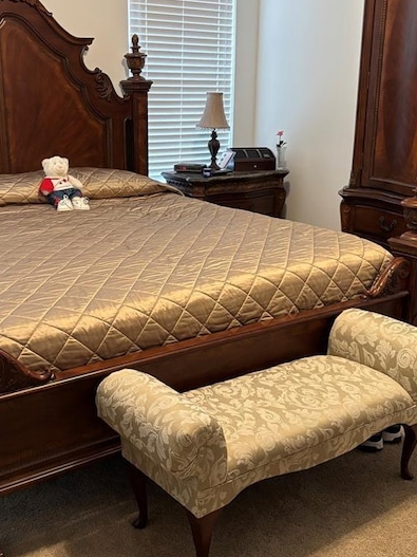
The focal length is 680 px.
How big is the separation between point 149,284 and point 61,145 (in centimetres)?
211

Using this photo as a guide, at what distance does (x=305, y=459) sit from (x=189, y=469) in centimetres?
44

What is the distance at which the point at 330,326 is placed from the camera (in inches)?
100

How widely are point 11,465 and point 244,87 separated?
12.2ft

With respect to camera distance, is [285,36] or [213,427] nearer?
[213,427]

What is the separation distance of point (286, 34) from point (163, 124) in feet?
3.42

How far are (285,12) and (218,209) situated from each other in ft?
6.53

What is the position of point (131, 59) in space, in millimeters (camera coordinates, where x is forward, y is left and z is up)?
(4050, 458, 1290)

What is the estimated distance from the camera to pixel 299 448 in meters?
1.92

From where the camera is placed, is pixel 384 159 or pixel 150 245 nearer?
pixel 150 245

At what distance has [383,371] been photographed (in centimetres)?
232

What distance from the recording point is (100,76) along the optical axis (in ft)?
13.4

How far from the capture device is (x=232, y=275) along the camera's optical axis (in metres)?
2.30

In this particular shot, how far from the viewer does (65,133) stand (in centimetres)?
399

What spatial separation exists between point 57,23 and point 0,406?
276cm

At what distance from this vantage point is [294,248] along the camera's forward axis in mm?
2605

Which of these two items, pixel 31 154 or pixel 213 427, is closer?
pixel 213 427

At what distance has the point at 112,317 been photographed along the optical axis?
6.55 ft

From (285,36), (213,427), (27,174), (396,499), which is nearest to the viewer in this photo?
(213,427)

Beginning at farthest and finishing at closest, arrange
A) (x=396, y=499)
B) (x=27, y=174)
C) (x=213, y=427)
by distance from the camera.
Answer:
(x=27, y=174), (x=396, y=499), (x=213, y=427)

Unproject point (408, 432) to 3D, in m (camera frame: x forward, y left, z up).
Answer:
(2.36, -0.68, -0.53)

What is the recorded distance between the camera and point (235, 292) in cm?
226

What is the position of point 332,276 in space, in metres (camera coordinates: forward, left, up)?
(2.54, -0.45, 0.01)
